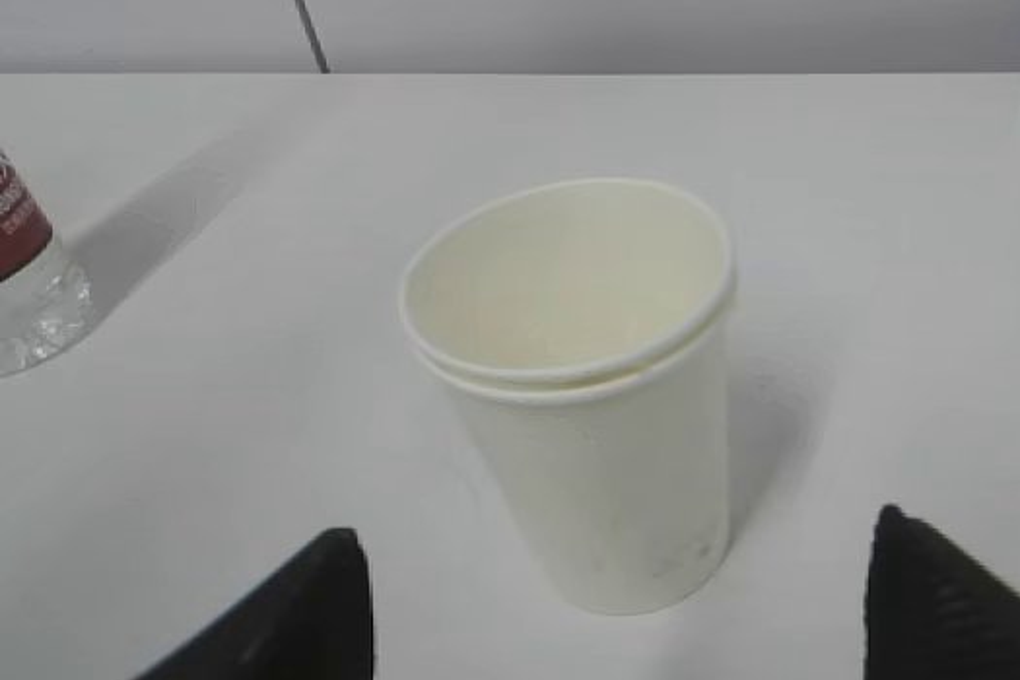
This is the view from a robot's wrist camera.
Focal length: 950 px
Q1. What's the grasp width for the cream-white paper cup? Roughly is fine.
A1. 2 in.

Q2. between the cream-white paper cup and the bottle which is further from camera
A: the cream-white paper cup
B: the bottle
A2. B

Q3. What is the longest measurement of the cream-white paper cup?
A: 4 in
B: 2 in
C: 8 in
D: 1 in
A3. A

